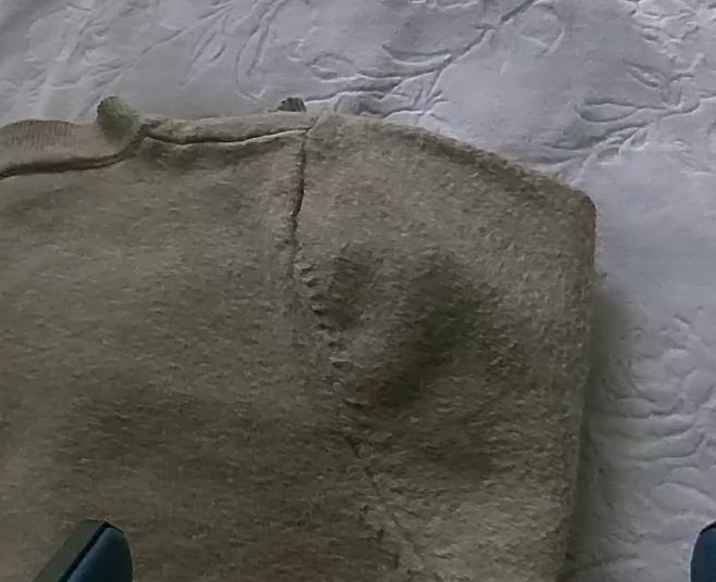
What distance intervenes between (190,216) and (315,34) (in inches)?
3.89

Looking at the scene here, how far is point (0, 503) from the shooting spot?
8.47 inches

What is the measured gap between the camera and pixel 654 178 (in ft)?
0.796

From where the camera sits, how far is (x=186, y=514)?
0.208 meters

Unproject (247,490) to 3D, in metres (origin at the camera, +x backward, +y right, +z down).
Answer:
(-0.208, -0.037, 0.064)

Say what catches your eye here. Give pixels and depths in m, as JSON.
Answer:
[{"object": "sweater", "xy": [281, 455], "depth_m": 0.209}]

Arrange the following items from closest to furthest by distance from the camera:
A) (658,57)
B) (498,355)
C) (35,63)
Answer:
1. (498,355)
2. (658,57)
3. (35,63)

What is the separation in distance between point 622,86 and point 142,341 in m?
0.214

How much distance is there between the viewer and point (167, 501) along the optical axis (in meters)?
0.210

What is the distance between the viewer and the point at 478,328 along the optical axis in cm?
20.6

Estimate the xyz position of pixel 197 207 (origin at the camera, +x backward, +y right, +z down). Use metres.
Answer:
(-0.236, -0.058, -0.030)

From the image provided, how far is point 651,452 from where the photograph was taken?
21.6 centimetres

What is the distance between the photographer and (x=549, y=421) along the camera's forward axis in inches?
7.75

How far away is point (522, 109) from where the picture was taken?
0.851 feet

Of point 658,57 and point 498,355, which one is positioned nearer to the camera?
point 498,355

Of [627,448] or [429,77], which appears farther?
[429,77]

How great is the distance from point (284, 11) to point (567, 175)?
0.142 m

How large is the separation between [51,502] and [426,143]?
185 millimetres
